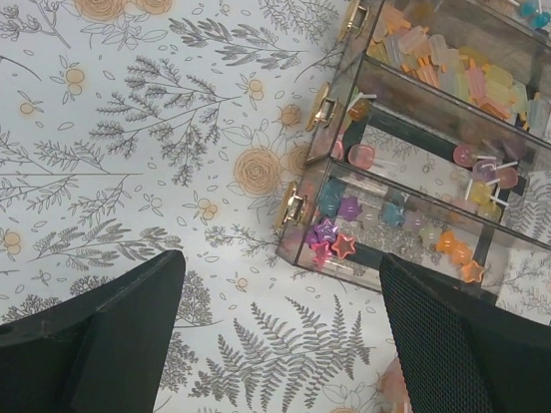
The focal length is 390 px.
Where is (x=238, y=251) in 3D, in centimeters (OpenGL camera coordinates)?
(-3.1, -3.7, -32.2)

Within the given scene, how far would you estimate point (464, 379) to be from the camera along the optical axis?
0.08 m

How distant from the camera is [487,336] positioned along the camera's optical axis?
71 millimetres

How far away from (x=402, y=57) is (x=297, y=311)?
24.3cm

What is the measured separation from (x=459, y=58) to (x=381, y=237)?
0.18m

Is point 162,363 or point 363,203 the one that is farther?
point 363,203

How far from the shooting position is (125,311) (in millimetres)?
98

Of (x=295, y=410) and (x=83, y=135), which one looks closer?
(x=83, y=135)

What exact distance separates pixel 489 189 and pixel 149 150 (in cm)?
31.0

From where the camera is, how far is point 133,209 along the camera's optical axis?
307 mm

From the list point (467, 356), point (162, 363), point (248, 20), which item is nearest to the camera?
point (467, 356)

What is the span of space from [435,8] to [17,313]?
1.364 ft

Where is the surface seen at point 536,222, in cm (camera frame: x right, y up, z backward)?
(26.2, -1.6, -38.4)

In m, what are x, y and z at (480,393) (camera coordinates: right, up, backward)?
(0.039, -0.035, -0.072)

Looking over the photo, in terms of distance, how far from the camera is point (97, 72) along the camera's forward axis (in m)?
0.30

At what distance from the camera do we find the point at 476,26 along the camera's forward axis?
0.34 m

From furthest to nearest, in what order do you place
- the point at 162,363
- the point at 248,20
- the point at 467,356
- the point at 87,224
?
the point at 248,20 > the point at 87,224 > the point at 162,363 > the point at 467,356

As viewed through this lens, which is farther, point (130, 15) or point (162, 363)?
point (130, 15)

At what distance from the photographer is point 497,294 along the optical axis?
14.63 inches

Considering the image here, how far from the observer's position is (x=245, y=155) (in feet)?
1.07

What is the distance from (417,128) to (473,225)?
101 mm

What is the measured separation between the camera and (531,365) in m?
0.06

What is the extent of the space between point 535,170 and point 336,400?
29.2 cm
